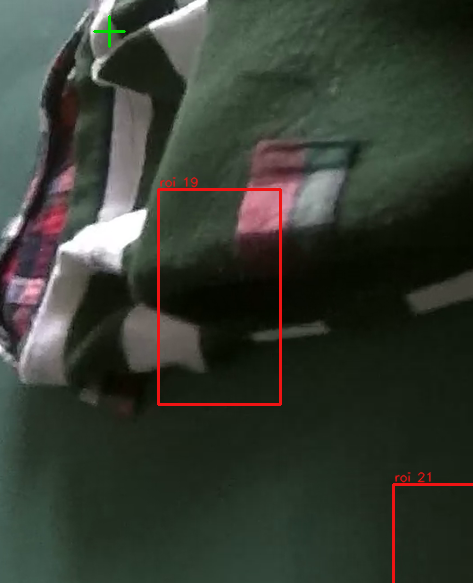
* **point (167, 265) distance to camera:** 14.6 centimeters
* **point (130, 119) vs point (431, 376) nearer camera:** point (431, 376)
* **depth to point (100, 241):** 23.4 centimeters
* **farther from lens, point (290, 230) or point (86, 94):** point (86, 94)
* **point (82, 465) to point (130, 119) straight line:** 15.8 centimeters
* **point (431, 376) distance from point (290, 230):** 8.2 centimeters
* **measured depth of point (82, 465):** 28.7 centimeters
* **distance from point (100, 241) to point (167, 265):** 9.5 centimeters
